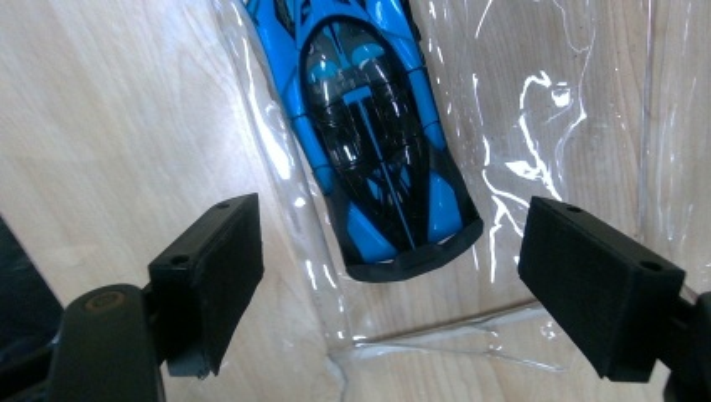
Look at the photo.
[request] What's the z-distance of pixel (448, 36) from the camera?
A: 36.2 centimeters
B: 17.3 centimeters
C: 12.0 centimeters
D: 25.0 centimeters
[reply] B: 17.3 centimeters
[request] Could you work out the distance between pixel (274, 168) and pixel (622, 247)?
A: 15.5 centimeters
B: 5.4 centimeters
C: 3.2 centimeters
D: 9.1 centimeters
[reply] A: 15.5 centimeters
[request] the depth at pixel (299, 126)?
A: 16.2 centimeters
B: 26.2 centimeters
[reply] A: 16.2 centimeters
